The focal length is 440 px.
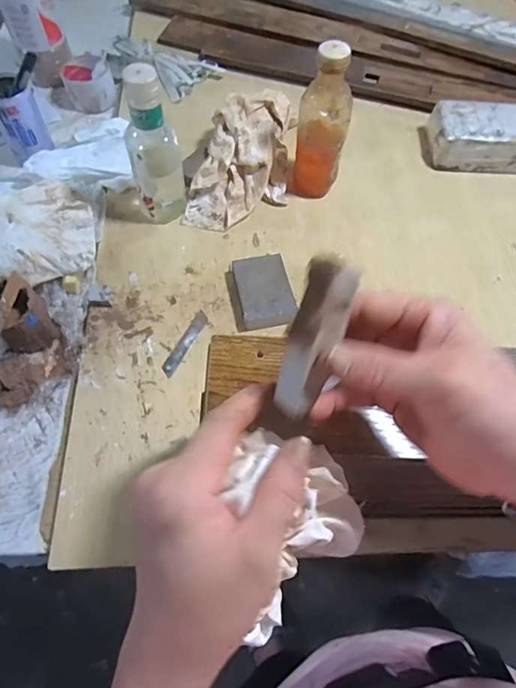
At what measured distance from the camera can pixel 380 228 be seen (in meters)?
0.664

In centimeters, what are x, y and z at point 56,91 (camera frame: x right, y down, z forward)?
(-36.6, -45.9, 79.6)

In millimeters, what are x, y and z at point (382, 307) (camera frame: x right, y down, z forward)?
(64, -19, 224)

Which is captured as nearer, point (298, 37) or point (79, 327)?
point (79, 327)

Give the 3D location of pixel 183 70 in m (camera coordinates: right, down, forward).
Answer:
(-0.132, -0.486, 0.777)

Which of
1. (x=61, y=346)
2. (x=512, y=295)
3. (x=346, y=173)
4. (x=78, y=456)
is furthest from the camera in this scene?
(x=346, y=173)

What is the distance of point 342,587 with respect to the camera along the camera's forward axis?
1.157 meters

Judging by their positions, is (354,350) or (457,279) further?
(457,279)

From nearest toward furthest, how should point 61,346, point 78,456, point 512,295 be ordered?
point 78,456 → point 61,346 → point 512,295

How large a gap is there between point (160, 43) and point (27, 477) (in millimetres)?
800

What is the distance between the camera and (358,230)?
26.09 inches

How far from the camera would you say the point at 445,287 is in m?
0.620

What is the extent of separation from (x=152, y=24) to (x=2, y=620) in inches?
57.69

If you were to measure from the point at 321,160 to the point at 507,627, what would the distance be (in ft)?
3.826

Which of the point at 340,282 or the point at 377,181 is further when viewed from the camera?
the point at 377,181

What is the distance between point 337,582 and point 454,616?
0.964 ft

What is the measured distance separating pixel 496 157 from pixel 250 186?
0.403 m

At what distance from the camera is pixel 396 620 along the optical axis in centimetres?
111.4

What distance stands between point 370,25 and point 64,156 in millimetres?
645

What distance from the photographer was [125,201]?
0.662 metres

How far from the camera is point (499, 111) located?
698 mm

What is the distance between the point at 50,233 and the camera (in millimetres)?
581

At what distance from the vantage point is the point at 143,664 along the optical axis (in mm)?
198
